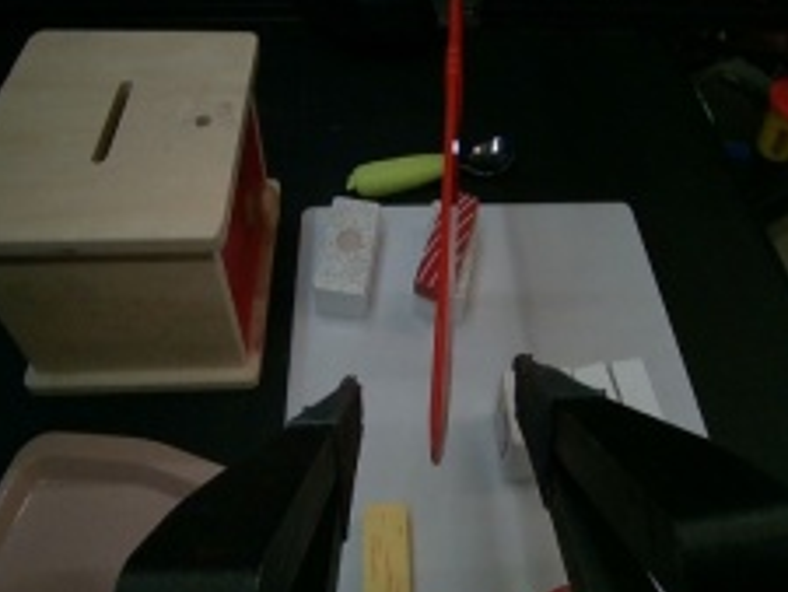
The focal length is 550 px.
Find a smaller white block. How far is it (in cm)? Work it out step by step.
Location: (348, 253)
Endpoints: (321, 253), (373, 262)
Size in pixels = √((373 − 321)² + (262 − 253)²) = 53 px
Real size ≈ 3.7 cm
Depth = focal length × real size ÷ size in pixels = 550 × 3.7 ÷ 53 = 38.4 cm
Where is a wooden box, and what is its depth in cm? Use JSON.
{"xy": [131, 204], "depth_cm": 28.7}
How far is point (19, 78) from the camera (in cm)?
33.1
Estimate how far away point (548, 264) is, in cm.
42.1
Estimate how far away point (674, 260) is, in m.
0.434
